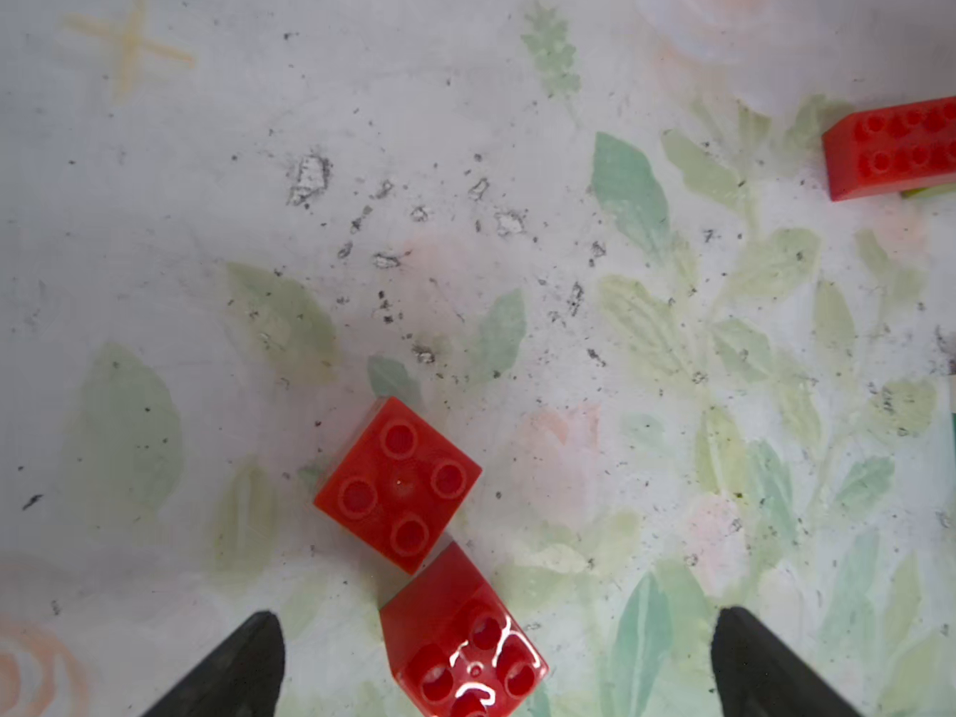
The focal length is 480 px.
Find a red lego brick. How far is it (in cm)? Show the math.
Location: (465, 660)
Opposite edges: (405, 586), (508, 715)
Span in pixels = sqrt((508 - 405)^2 + (715 - 586)^2) = 165 px
Physical span: about 4.6 cm
Depth = focal length * physical span / span in pixels = 480 * 4.6 / 165 = 13.4 cm
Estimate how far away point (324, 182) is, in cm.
15.9
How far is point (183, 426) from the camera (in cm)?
14.2
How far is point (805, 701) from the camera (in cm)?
7.1
